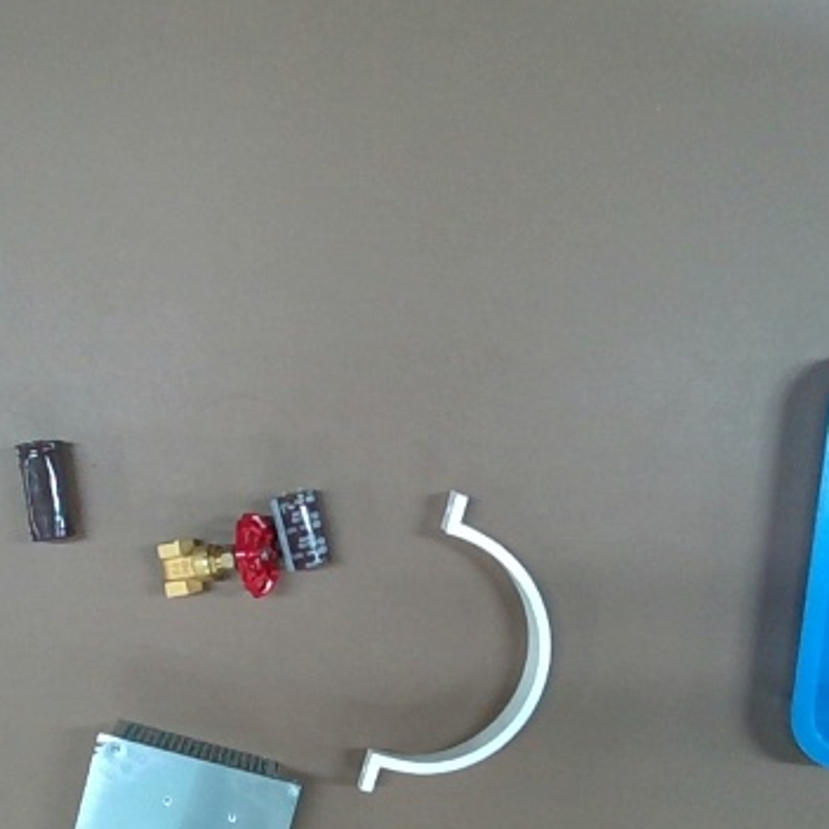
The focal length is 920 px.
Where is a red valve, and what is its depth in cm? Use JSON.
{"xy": [260, 561], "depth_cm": 55.2}
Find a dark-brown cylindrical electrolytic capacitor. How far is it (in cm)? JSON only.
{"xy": [45, 460], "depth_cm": 56.3}
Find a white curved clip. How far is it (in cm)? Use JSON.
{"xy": [516, 714], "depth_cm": 57.6}
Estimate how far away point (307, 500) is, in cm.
56.2
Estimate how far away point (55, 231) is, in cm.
57.4
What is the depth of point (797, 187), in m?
0.57
